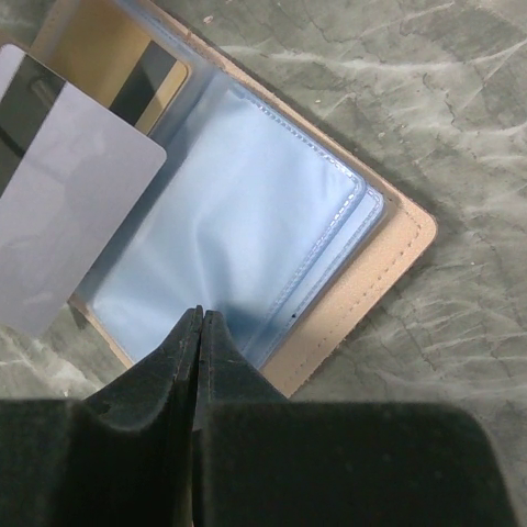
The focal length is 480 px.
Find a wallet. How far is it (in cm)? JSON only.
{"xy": [269, 235], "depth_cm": 14.3}
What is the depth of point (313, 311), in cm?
14.0
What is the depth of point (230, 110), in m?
0.147
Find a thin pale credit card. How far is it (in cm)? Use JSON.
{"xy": [49, 167], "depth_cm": 14.6}
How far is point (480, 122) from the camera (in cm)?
12.5
